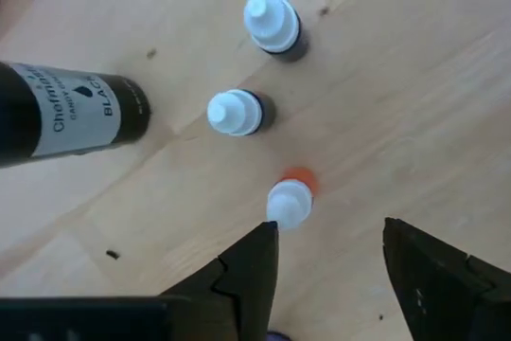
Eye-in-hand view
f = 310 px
**Question:** Which side of the black-labelled bottle at pixel (64,108) would you tap to send it away from the middle of the picture, left or right?
**Answer:** Right.

**Question:** If the black-labelled bottle at pixel (64,108) shifted slightly right in the frame, would the horizontal distance between the black-labelled bottle at pixel (64,108) and the orange-bodied bottle at pixel (290,201) shrink?
**Answer:** Yes.

**Question:** If you swept your eyes up from the bottom edge of the picture, which of the orange-bodied bottle at pixel (290,201) or the black-labelled bottle at pixel (64,108) would you come to first?
**Answer:** The orange-bodied bottle.

